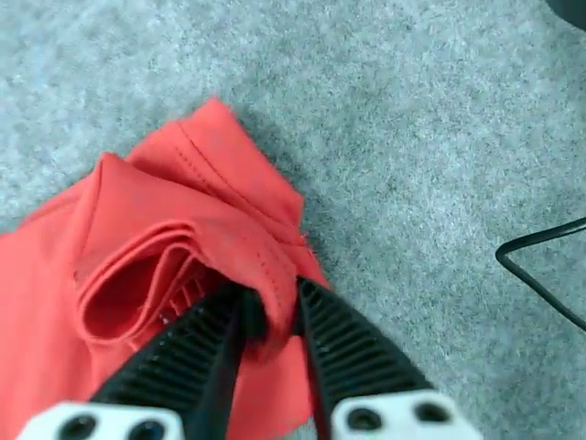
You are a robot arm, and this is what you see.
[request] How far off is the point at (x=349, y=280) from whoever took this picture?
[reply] About 0.196m.
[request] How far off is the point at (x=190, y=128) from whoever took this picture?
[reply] About 0.161m.
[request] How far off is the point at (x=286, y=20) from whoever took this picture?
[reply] About 0.198m.
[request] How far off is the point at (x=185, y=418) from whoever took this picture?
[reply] About 0.078m.
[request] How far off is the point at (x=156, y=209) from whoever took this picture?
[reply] About 0.140m.
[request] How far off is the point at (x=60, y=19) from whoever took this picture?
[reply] About 0.194m.
